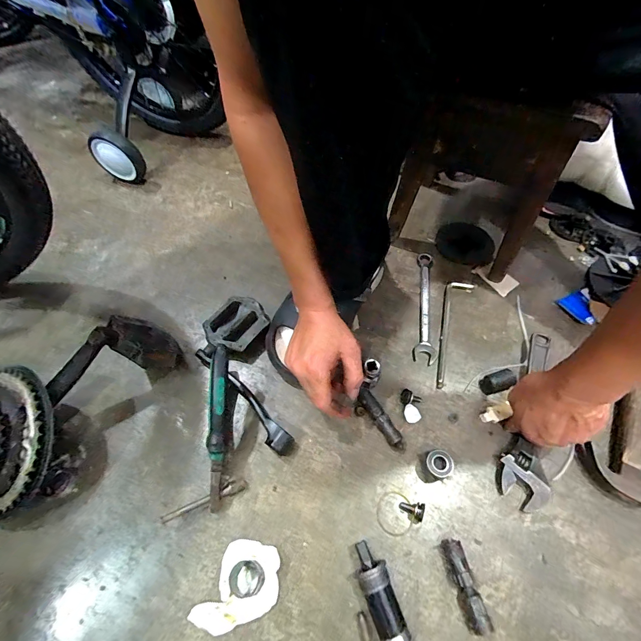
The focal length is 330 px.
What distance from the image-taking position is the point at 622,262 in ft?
1.896

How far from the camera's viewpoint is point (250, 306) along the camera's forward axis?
531mm

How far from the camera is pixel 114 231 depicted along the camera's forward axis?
66.0 centimetres

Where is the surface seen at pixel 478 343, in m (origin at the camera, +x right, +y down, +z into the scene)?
(0.246, 0.035, 0.520)

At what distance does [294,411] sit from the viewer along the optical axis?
46.9 cm

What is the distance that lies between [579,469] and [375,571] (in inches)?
11.48

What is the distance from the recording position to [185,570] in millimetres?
375

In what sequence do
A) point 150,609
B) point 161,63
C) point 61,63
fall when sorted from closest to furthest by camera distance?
point 150,609 → point 161,63 → point 61,63

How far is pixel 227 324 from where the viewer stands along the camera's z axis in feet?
1.686

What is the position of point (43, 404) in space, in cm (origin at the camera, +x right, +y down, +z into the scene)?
(-32.4, 9.8, 38.9)

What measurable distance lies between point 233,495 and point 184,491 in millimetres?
61

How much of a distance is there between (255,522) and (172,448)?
0.482ft

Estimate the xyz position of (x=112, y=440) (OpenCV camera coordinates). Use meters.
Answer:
(-0.282, 0.163, 0.451)

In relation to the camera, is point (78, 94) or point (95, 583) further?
point (78, 94)

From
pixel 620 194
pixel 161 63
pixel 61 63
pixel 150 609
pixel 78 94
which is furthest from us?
pixel 61 63

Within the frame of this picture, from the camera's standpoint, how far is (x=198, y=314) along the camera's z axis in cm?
56.0

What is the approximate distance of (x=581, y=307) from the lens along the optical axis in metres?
0.551

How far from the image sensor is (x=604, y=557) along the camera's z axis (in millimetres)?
379

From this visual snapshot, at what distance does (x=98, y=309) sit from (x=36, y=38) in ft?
3.679

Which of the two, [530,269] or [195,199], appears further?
[195,199]

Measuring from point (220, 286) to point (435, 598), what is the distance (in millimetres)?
523

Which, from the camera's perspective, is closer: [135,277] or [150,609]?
[150,609]

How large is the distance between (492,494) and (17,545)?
56.8cm
